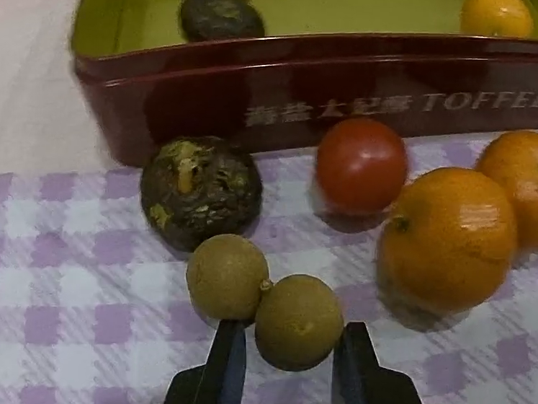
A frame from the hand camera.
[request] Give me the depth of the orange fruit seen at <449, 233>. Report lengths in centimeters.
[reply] 10.9 centimetres
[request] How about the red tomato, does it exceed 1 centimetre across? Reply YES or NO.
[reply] YES
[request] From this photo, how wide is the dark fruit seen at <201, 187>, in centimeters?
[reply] 3.7 centimetres
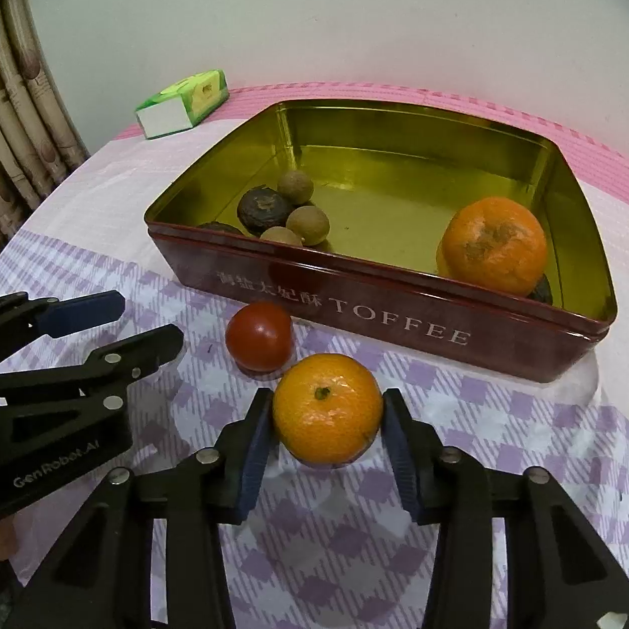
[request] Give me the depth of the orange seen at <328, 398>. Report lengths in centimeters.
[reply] 10.0 centimetres
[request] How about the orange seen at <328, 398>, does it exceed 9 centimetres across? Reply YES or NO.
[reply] NO
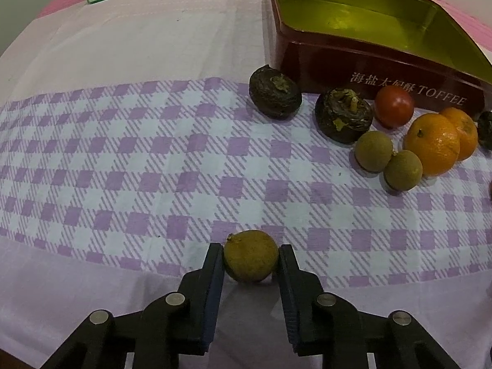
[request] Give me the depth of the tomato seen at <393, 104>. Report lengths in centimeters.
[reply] 14.7 centimetres
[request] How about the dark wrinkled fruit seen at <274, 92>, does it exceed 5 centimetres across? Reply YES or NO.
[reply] NO
